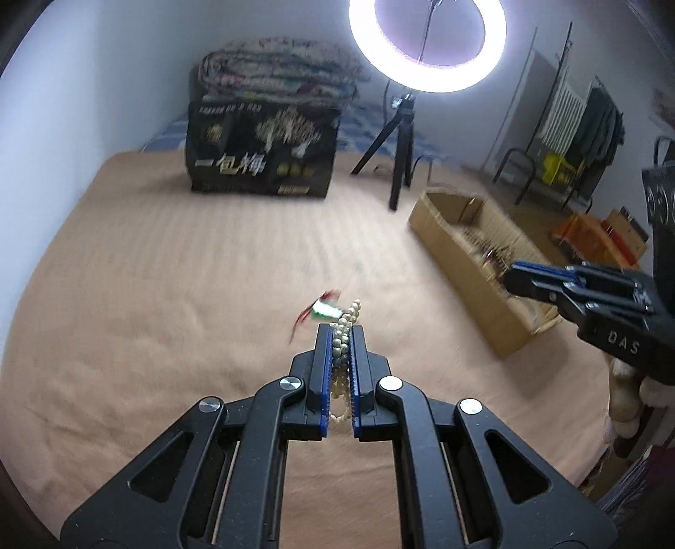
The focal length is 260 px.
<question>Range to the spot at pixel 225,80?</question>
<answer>31.0 inches</answer>
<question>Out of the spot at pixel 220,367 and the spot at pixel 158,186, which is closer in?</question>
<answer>the spot at pixel 220,367</answer>
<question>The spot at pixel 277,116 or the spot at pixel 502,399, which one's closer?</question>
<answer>the spot at pixel 502,399</answer>
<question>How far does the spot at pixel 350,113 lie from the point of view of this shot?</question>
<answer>39.0 inches</answer>
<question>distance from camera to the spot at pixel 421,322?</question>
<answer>10.9 inches</answer>
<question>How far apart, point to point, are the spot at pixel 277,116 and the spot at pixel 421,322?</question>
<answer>13.2 inches</answer>
